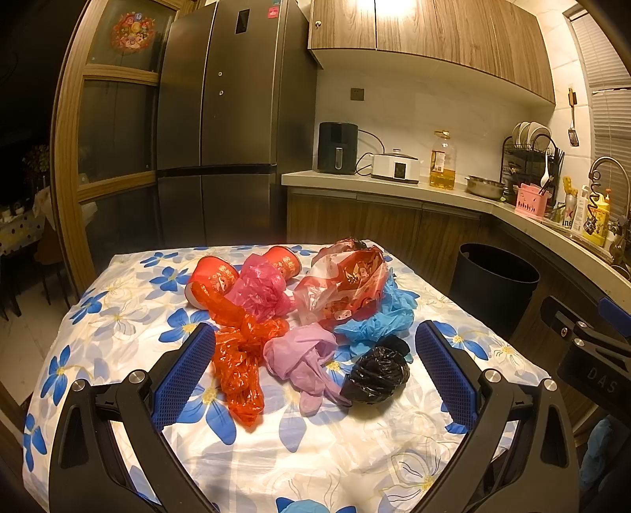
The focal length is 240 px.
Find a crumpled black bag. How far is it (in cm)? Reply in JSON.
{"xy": [379, 375], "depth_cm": 22.2}
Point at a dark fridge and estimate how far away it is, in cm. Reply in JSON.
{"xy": [221, 118], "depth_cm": 88.3}
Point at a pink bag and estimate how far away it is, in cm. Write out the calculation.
Position in the image: (262, 292)
Opposite edges: (240, 273), (291, 310)
Apparent span = √((291 - 240)² + (310 - 273)²) = 63 px
Actual span ≈ 9.0 cm
Depth = focal length · actual span / apparent span = 240 · 9.0 / 63 = 34.3 cm
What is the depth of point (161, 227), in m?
1.22
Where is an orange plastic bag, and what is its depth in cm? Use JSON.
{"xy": [237, 355], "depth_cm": 22.3}
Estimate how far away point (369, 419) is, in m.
0.21
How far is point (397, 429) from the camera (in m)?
0.20
